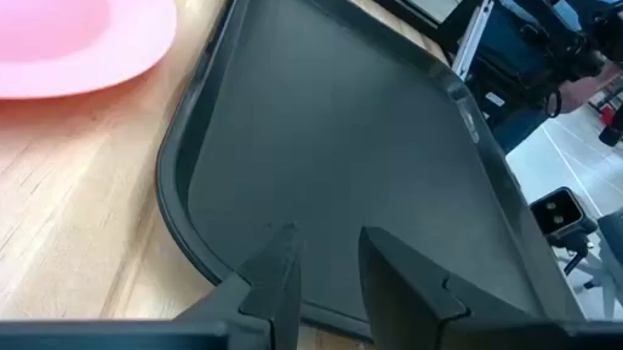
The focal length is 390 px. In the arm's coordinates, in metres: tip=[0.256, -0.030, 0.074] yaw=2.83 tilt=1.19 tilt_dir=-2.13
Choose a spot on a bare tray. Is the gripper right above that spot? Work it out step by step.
Bare tray: at (365, 156)
Spot straight below the gripper: (222, 332)
Error right in the picture ≈ 0.086 m
Error up in the picture ≈ 0.139 m
Picture right, in the arm's axes = (cos(yaw), sin(yaw)) = (cos(2.83), sin(2.83)) = (-0.952, 0.307)
Picture up, in the arm's axes = (-sin(yaw), cos(yaw)) = (-0.307, -0.952)
Move = error right * picture right + error up * picture up = 0.086 * (-0.952, 0.307) + 0.139 * (-0.307, -0.952) = (-0.125, -0.106) m
Target = tip + move = (0.256, -0.030) + (-0.125, -0.106) = (0.131, -0.136) m
Distance to move = sqrt((-0.125)^2 + (-0.106)^2) = 0.164 m
Lined up (within 0.02 m)? 0.164 >= 0.02, so no
